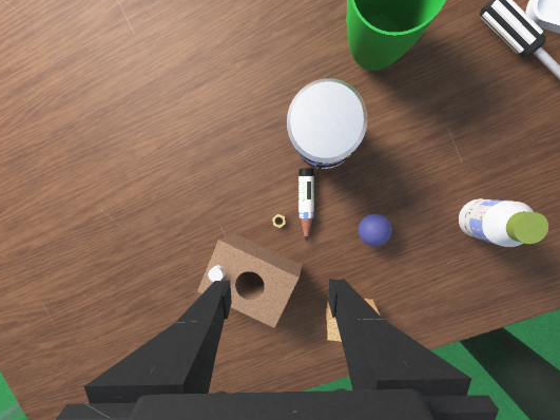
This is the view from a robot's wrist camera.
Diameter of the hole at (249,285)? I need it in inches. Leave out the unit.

1.4

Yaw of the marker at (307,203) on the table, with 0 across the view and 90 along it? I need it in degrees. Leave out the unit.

89

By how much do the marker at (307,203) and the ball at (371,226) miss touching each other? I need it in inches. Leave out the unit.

2.3

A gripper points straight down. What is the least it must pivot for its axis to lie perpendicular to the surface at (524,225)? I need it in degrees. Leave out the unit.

0

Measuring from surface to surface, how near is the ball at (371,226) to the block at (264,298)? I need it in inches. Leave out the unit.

3.3

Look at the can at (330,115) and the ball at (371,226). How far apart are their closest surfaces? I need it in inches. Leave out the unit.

2.8

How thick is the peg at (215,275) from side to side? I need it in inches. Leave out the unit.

0.7

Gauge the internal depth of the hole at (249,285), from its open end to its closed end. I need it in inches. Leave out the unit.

2.2

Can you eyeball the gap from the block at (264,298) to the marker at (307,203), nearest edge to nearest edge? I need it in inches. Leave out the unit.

1.3

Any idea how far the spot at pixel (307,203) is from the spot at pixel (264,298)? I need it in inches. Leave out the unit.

5.0

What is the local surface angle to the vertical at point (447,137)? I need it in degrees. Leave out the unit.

90

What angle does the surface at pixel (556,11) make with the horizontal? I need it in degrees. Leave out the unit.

0

